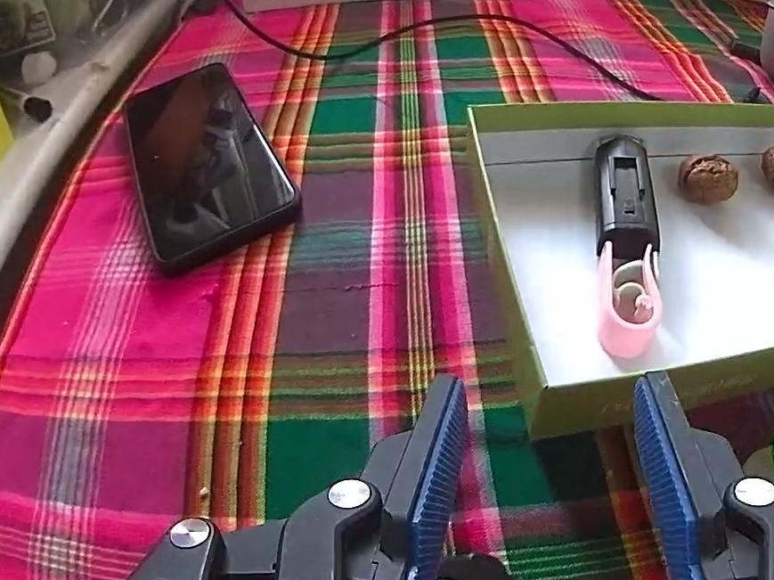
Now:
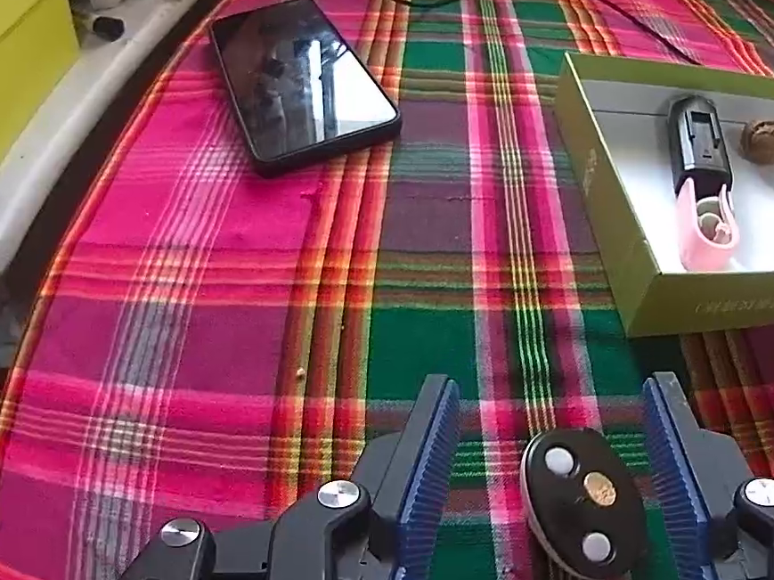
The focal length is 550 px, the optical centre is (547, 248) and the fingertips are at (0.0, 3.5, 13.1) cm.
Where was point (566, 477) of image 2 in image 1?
out of view
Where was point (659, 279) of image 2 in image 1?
[549, 391]
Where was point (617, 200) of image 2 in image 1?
[509, 294]
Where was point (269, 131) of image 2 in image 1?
[174, 224]
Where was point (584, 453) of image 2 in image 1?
out of view
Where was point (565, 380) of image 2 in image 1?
[463, 492]
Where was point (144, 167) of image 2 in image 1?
[63, 269]
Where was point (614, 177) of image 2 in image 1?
[505, 266]
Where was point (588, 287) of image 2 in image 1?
[491, 381]
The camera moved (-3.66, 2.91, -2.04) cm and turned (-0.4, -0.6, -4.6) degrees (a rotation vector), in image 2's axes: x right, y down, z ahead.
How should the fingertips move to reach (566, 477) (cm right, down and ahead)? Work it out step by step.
In image 1: out of view, so can't triangulate
Estimated depth ≈ 13.7 cm
Right of the camera ≈ 0.5 cm
Down from the camera ≈ 6.1 cm
From the fingertips = (right, down, depth) − fingertips = (0.5, 6.1, 13.7) − (0.0, 3.5, 13.1) = (0.5, 2.6, 0.6) cm
Would closing now pinch that exact spot? no
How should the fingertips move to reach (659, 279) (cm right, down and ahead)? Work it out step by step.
In image 1: (549, 391)
Lens distortion: small
With the camera's turn undone = (549, 391) rotated by (0.4, 0.6, 4.6) degrees = (543, 387)
Disparity in x = 543 − 659 = -116 px
Pixels from centre = 543 − 547 = -4 px
Depth = (focal length × move right − pixels from centre × move ahead) ÷ disparity = (550 × (-3.66) − (-4) × (-2.04)) ÷ (-116) = (-2013 − 8.16) ÷ (-116) = -2021.16 ÷ (-116) = 17.4 cm
Right of the camera = (x − centre x) × depth ÷ focal length = (659 − 547) × 17.4 ÷ 550 = 3.5 cm
Down from the camera = (y − centre y) × depth ÷ focal length = (279 − 248) × 17.4 ÷ 550 = 1.0 cm
From the fingertips = (right, down, depth) − fingertips = (3.5, 1.0, 17.4) − (0.0, 3.5, 13.1) = (3.5, -2.5, 4.3) cm
Would closing now pinch that exact spot? no
